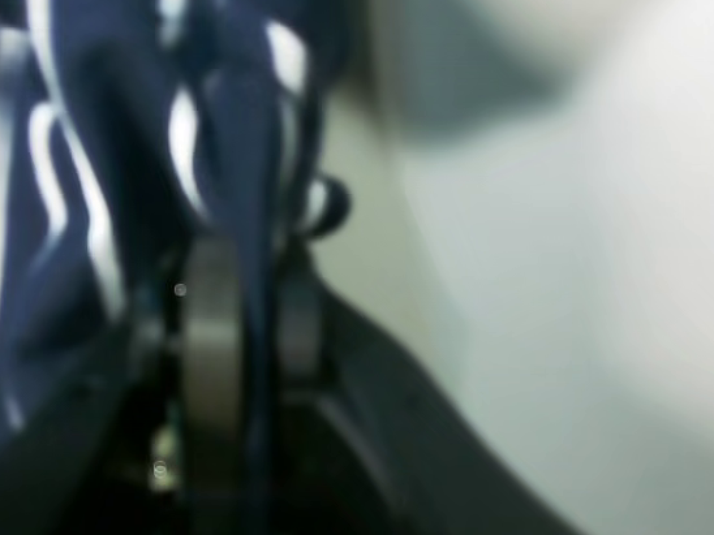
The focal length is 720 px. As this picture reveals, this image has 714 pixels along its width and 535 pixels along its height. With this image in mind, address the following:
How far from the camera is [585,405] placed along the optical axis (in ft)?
0.497

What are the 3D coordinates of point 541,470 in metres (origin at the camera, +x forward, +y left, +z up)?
(0.151, -0.037, -0.042)

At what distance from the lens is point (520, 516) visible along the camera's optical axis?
0.214 feet

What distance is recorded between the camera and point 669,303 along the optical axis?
152 mm

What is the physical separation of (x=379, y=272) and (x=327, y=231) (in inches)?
0.57

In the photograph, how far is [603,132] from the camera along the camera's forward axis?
0.157 meters

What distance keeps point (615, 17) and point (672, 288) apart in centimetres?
5.6

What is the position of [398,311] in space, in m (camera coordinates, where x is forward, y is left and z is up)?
(0.157, -0.008, -0.010)

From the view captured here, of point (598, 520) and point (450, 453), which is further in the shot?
point (598, 520)

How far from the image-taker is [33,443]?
6.9 centimetres

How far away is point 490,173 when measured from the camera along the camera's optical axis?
15.9 cm

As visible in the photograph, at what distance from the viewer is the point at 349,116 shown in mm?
163

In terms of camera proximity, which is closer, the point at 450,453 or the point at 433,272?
the point at 450,453

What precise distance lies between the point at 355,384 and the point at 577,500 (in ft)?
0.284

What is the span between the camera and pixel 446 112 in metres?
0.161

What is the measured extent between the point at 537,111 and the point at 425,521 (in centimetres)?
11.5

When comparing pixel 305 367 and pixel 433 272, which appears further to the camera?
pixel 433 272

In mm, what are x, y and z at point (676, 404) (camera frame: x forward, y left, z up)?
(150, -61, -27)

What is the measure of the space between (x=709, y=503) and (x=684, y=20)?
0.095 m

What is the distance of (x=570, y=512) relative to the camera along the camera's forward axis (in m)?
0.149

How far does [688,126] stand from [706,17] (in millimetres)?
22
